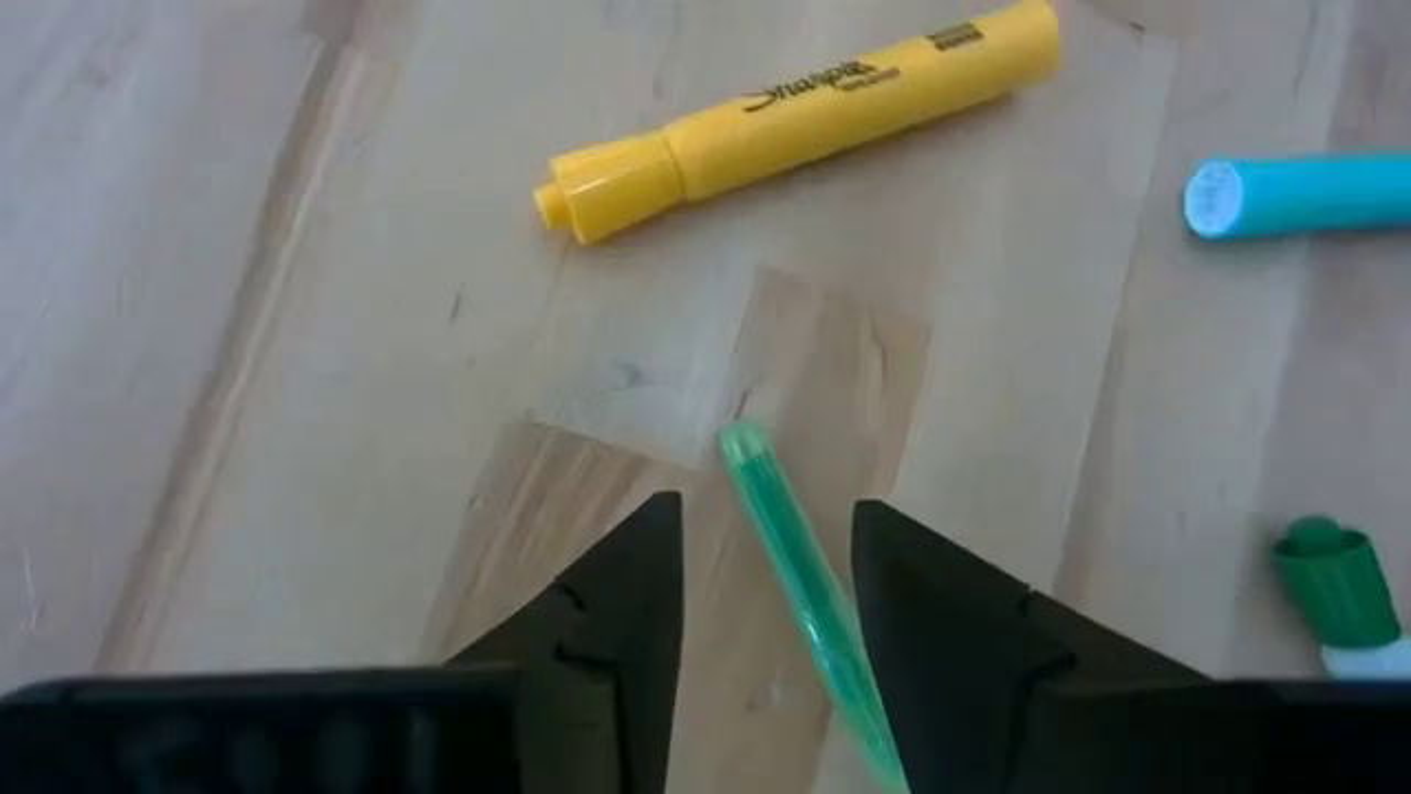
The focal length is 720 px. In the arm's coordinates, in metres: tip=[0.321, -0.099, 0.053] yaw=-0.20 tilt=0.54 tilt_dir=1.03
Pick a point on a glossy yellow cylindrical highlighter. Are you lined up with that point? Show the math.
Glossy yellow cylindrical highlighter: pixel (799, 115)
Where the gripper would land: (725, 525)
Error right in the picture ≈ 0.010 m
Error up in the picture ≈ 0.080 m
Picture right, in the arm's axes = (cos(yaw), sin(yaw)) = (cos(-0.20), sin(-0.20)) = (0.980, -0.199)
Picture up, in the arm's axes = (-sin(yaw), cos(yaw)) = (0.199, 0.980)
Move = error right × picture right + error up × picture up = 0.010 × (0.980, -0.199) + 0.080 × (0.199, 0.980) = (0.026, 0.076) m
Target = tip + move = (0.321, -0.099) + (0.026, 0.076) = (0.347, -0.023) m
Length of the move = √(0.026² + 0.076²) = 0.080 m
Lined up (within 0.02 m)? 0.080 ≥ 0.02, so no
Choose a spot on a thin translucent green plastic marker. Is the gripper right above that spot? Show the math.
Thin translucent green plastic marker: pixel (805, 596)
Where the gripper would land: (725, 525)
Error right in the picture ≈ 0.015 m
Error up in the picture ≈ -0.014 m
Picture right, in the arm's axes = (cos(yaw), sin(yaw)) = (cos(-0.20), sin(-0.20)) = (0.980, -0.199)
Picture up, in the arm's axes = (-sin(yaw), cos(yaw)) = (0.199, 0.980)
Move = error right × picture right + error up × picture up = 0.015 × (0.980, -0.199) + (-0.014) × (0.199, 0.980) = (0.012, -0.017) m
Target = tip + move = (0.321, -0.099) + (0.012, -0.017) = (0.333, -0.116) m
Length of the move = √(0.012² + (-0.017)²) = 0.021 m
Lined up (within 0.02 m)? 0.021 ≥ 0.02, so no
